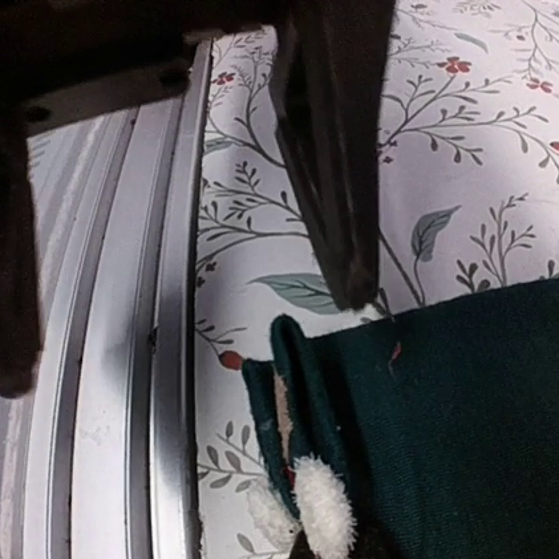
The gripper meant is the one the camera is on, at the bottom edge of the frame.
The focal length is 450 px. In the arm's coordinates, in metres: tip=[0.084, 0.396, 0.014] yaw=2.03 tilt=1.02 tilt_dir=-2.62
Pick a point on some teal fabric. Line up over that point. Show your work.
Teal fabric: pixel (554, 437)
Where the gripper would land: (340, 546)
Gap right in the picture ≈ 0.052 m
Gap up in the picture ≈ 0.020 m
Picture right, in the arm's axes = (cos(yaw), sin(yaw)) = (cos(2.03), sin(2.03)) = (-0.443, 0.896)
Picture up, in the arm's axes = (-sin(yaw), cos(yaw)) = (-0.896, -0.443)
Move = gap right × picture right + gap up × picture up = 0.052 × (-0.443, 0.896) + 0.020 × (-0.896, -0.443) = (-0.041, 0.038) m
Target = tip + move = (0.084, 0.396) + (-0.041, 0.038) = (0.043, 0.434) m
Distance to move = √((-0.041)² + 0.038²) = 0.056 m
Lined up to begin with (within 0.02 m)? 0.056 ≥ 0.02, so no
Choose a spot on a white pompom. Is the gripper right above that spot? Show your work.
White pompom: pixel (327, 518)
Where the gripper would land: (340, 546)
Gap right in the picture ≈ 0.000 m
Gap up in the picture ≈ 0.004 m
Picture right, in the arm's axes = (cos(yaw), sin(yaw)) = (cos(2.03), sin(2.03)) = (-0.443, 0.896)
Picture up, in the arm's axes = (-sin(yaw), cos(yaw)) = (-0.896, -0.443)
Move = gap right × picture right + gap up × picture up = 0.000 × (-0.443, 0.896) + 0.004 × (-0.896, -0.443) = (-0.004, -0.002) m
Target = tip + move = (0.084, 0.396) + (-0.004, -0.002) = (0.080, 0.394) m
Distance to move = √((-0.004)² + (-0.002)²) = 0.004 m
Lined up (within 0.02 m)? 0.004 < 0.02, so yes
